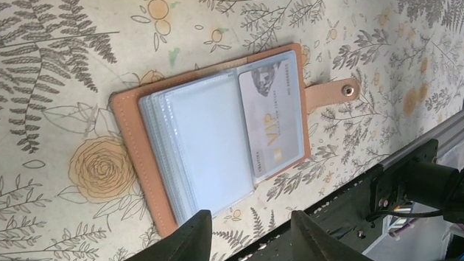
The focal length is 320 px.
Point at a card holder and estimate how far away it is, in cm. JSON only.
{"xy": [143, 141], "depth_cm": 19.4}
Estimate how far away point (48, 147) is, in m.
0.165
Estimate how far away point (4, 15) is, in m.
0.141
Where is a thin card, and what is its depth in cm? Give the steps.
Location: (272, 102)
Edges: (266, 66), (282, 168)
Size in pixels = sqrt((282 - 266)^2 + (168 - 66)^2) = 103 px
Physical size: about 8.8 cm
Distance = focal length * physical size / size in pixels = 320 * 8.8 / 103 = 27.3 cm
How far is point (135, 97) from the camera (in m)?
0.186
